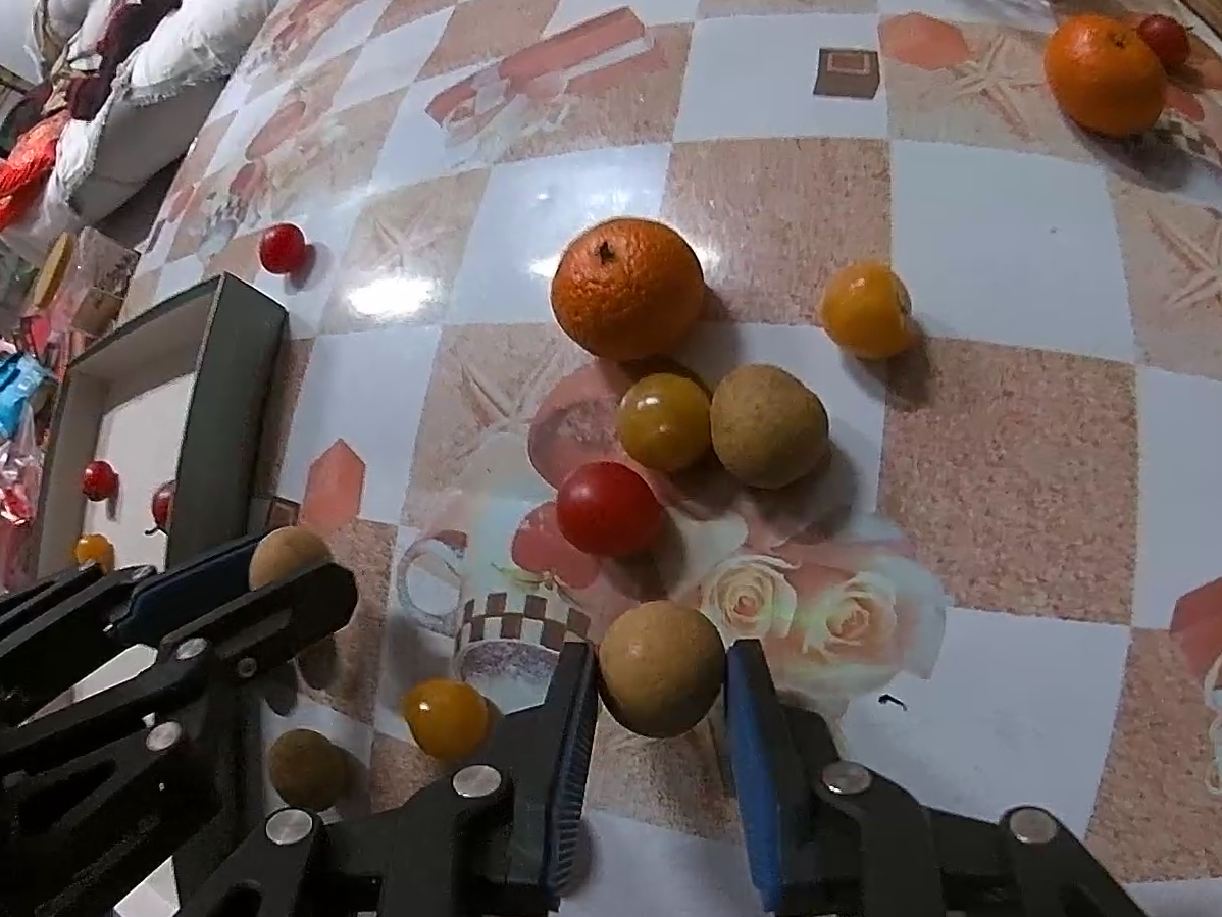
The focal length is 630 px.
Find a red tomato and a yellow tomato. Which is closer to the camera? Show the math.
Red tomato: pixel (281, 245), depth ≈ 20.6 cm
Yellow tomato: pixel (663, 421), depth ≈ 13.5 cm
Comparison: 13.5 < 20.6
Closer to the camera: yellow tomato
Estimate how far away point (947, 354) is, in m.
0.135
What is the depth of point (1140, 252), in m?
0.120
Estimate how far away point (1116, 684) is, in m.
0.110
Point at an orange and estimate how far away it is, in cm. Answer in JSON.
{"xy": [1104, 71], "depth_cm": 10.4}
